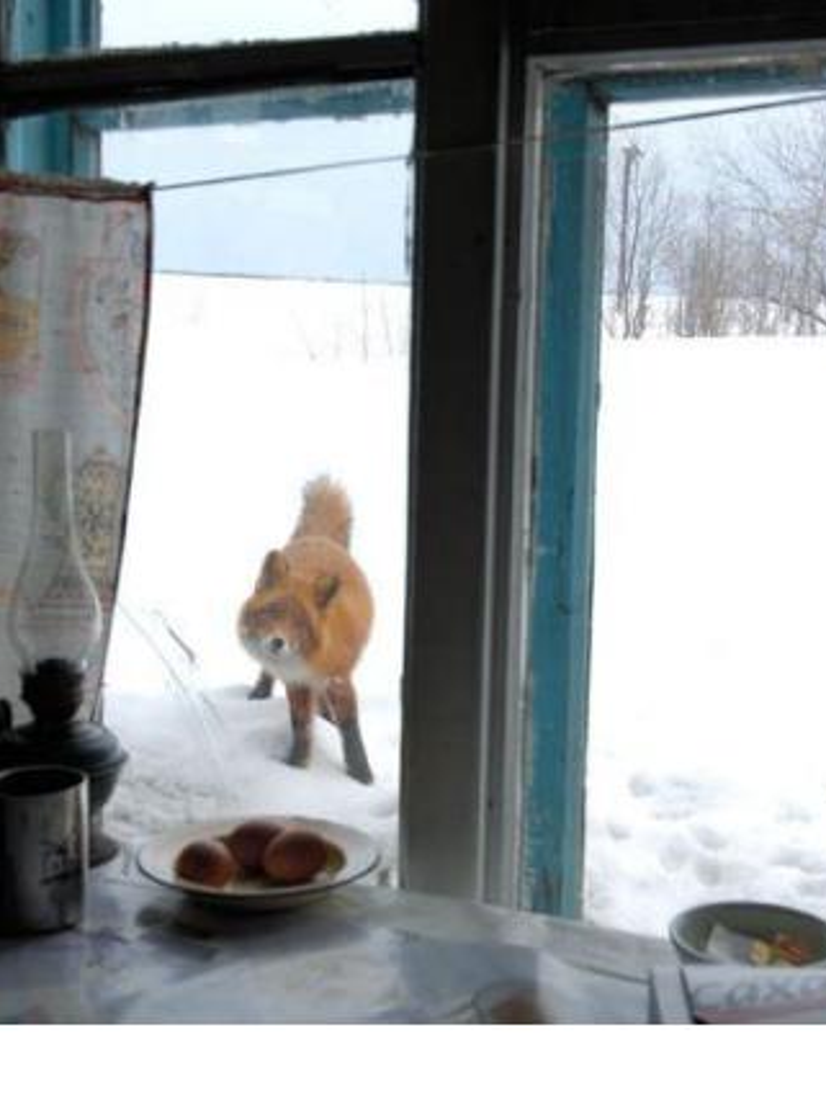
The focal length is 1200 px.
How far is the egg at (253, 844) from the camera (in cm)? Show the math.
Opposite edges: (269, 819), (243, 873)
Real size ≈ 6.3 cm
Apparent size = sqrt((269 - 243)^2 + (873 - 819)^2) = 60 px
Depth = focal length * real size / apparent size = 1200 * 6.3 / 60 = 126.0 cm
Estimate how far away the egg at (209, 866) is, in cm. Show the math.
Opposite edges: (173, 866), (238, 867)
Real size ≈ 6.6 cm
Apparent size = sqrt((238 - 173)^2 + (867 - 866)^2) = 65 px
Depth = focal length * real size / apparent size = 1200 * 6.6 / 65 = 121.8 cm
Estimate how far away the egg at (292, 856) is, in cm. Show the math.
Opposite edges: (262, 856), (329, 856)
Real size ≈ 6.8 cm
Apparent size = 329 - 262 = 67 px
Depth = focal length * real size / apparent size = 1200 * 6.8 / 67 = 121.8 cm
